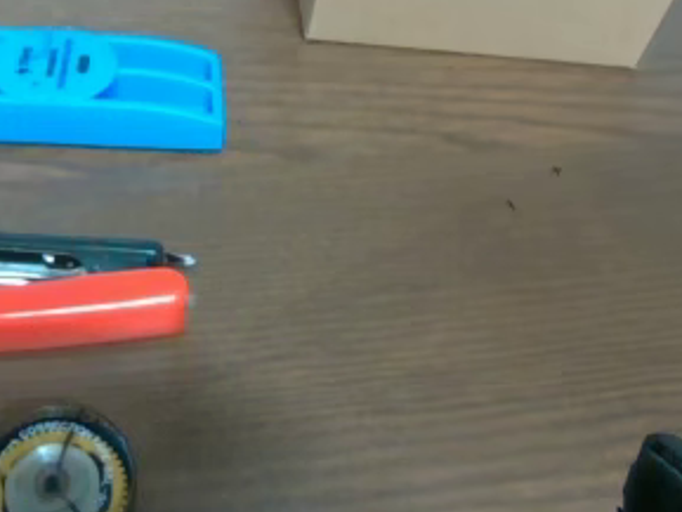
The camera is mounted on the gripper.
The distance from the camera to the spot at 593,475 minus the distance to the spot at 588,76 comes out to -6.4 inches.
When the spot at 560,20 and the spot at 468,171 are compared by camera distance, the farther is the spot at 560,20.
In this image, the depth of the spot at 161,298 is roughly 9.7 inches.
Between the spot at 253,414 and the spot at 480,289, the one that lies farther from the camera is the spot at 480,289.
